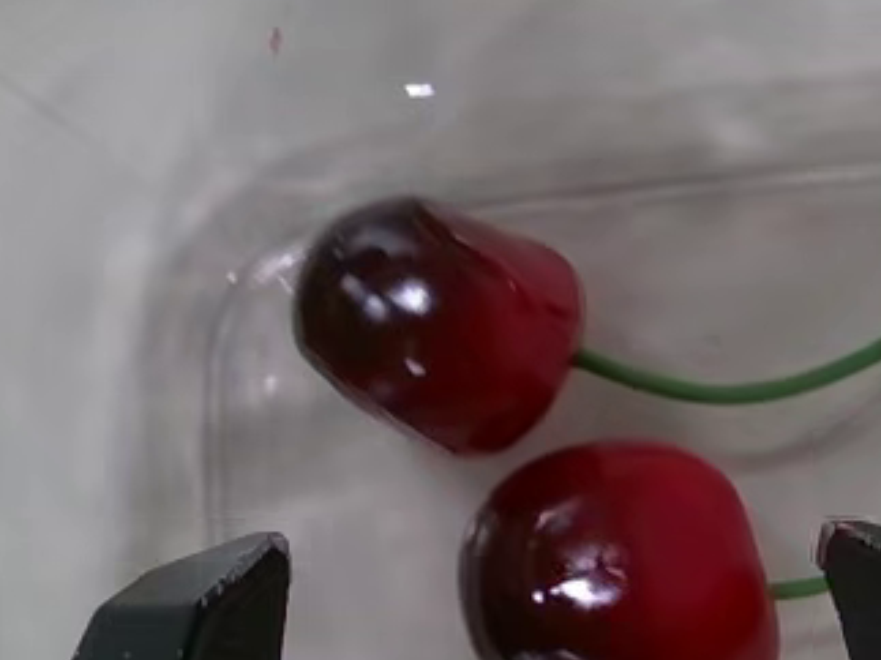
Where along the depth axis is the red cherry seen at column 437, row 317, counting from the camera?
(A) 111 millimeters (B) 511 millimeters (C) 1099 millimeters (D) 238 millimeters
(A) 111 millimeters
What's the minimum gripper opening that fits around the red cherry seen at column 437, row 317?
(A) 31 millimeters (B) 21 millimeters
(A) 31 millimeters
